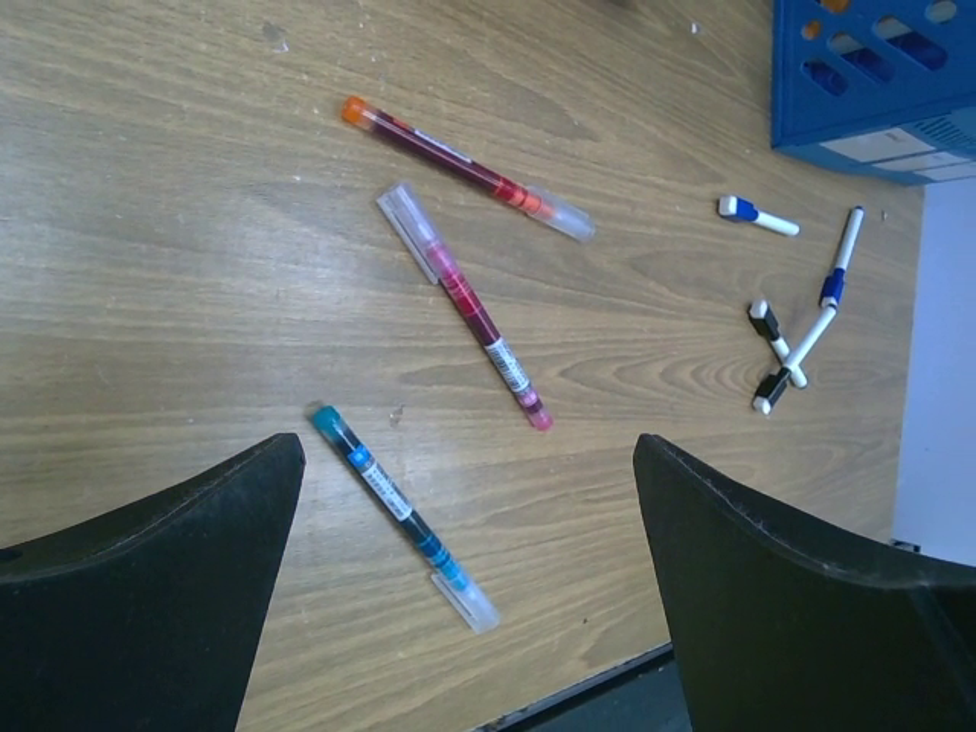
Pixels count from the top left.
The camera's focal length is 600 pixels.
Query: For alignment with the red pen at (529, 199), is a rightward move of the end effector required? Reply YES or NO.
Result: YES.
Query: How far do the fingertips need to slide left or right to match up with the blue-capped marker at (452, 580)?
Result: 0.012m to the left.
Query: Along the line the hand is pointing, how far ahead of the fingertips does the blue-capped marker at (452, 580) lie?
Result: 0.023m.
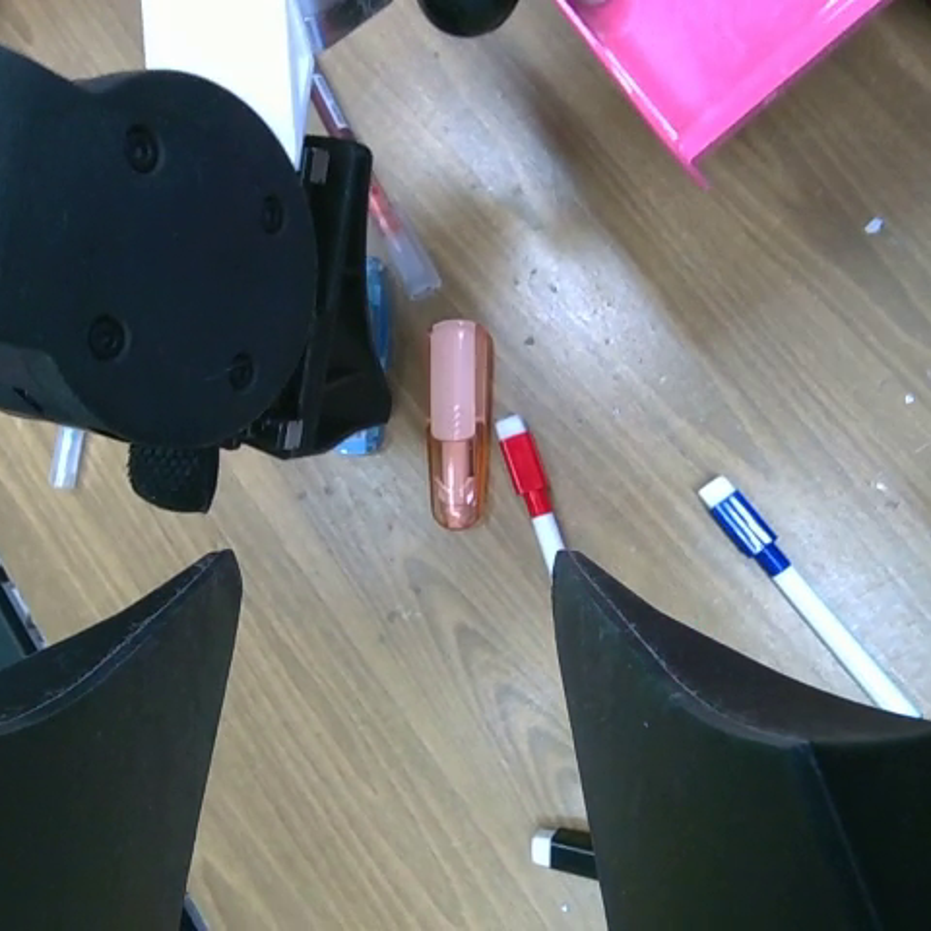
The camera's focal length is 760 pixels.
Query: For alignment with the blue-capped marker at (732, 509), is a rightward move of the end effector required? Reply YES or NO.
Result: YES.
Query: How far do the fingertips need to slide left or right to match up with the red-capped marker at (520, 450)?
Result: 0.045m to the right.
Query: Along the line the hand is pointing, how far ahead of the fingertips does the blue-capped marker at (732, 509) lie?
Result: 0.088m.
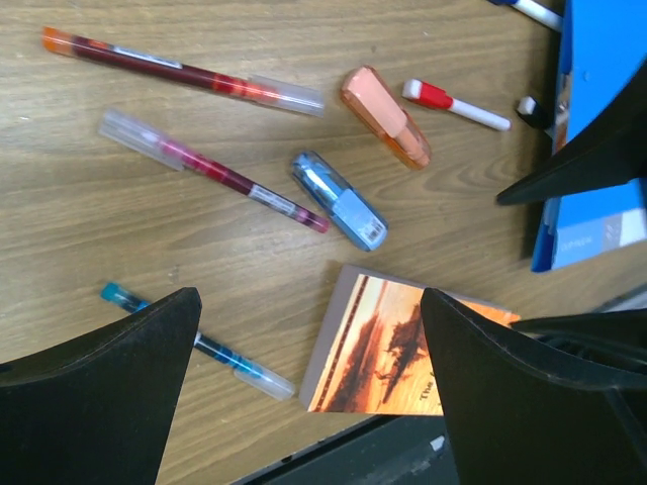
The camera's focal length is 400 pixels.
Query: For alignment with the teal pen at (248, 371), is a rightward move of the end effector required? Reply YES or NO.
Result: NO.
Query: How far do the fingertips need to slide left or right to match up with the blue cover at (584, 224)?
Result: 0.246m to the right.
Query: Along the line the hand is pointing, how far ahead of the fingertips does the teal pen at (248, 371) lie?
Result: 0.023m.
